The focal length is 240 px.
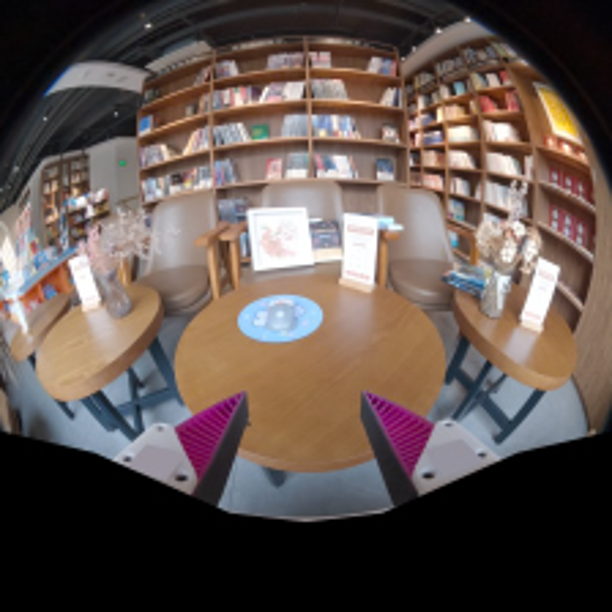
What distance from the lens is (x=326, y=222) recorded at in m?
1.176

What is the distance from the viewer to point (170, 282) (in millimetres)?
1018

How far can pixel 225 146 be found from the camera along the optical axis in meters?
1.648

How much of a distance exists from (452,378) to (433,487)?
3.674 ft

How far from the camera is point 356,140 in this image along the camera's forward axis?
1.651 m

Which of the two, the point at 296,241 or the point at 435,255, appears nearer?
the point at 296,241

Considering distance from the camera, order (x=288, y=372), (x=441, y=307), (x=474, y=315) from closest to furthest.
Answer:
(x=288, y=372) → (x=474, y=315) → (x=441, y=307)

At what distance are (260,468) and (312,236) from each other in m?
1.042

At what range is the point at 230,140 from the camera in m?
1.631

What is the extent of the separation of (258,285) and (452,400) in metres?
0.951

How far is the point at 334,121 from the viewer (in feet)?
5.139

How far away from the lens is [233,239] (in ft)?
3.113

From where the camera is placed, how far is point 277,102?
1440mm

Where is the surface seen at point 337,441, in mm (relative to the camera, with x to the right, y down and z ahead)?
(45, 195, 302)

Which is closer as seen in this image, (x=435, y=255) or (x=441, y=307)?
(x=441, y=307)

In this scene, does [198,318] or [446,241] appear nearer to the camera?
[198,318]

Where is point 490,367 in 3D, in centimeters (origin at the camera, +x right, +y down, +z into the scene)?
(52.7, 17.8, 51.2)

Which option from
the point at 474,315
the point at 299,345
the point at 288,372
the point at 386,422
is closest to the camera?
the point at 386,422

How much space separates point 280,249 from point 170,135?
2.043 meters

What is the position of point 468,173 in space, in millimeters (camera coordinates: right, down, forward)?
(2046, -1660, 2120)

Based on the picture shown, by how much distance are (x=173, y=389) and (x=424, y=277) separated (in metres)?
1.192

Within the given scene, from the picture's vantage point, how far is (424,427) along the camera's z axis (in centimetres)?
9.5

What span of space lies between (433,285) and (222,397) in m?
0.926
